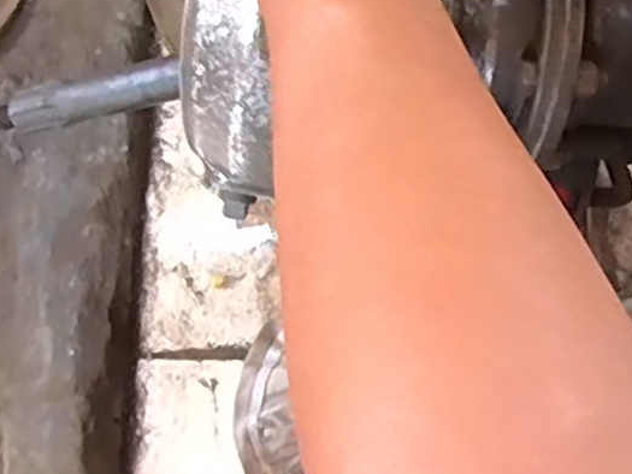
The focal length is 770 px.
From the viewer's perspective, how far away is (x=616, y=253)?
0.68 meters

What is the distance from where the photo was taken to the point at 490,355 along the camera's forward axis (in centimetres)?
13.2

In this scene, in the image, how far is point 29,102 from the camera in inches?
17.91

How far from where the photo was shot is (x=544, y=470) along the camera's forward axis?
12.6 centimetres

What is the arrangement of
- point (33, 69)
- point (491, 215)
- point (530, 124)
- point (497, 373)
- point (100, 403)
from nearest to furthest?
point (497, 373) → point (491, 215) → point (530, 124) → point (100, 403) → point (33, 69)

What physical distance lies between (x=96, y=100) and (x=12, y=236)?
10.01 inches

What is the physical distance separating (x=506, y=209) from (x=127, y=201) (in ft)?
1.79

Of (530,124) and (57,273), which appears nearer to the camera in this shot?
(530,124)

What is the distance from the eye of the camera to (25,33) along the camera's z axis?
0.71m

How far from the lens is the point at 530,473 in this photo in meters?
0.12

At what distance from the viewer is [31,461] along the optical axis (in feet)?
1.90

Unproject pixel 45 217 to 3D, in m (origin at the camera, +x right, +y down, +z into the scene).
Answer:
(-0.231, -0.017, 0.646)

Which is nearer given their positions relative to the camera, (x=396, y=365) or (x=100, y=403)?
(x=396, y=365)

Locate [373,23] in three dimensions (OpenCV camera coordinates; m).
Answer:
(0.014, -0.052, 0.185)

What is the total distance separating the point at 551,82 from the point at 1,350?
18.64 inches

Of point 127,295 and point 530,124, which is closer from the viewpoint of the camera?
point 530,124

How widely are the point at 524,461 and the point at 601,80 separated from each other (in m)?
0.26

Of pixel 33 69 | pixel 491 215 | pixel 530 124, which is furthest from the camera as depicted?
pixel 33 69

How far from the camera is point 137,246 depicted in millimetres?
658

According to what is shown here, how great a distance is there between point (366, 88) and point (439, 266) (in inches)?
2.09

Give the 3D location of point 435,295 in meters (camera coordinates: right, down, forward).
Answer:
(0.021, 0.010, 0.139)

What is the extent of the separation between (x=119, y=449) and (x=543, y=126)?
0.41m

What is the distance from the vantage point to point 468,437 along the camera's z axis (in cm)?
12.6
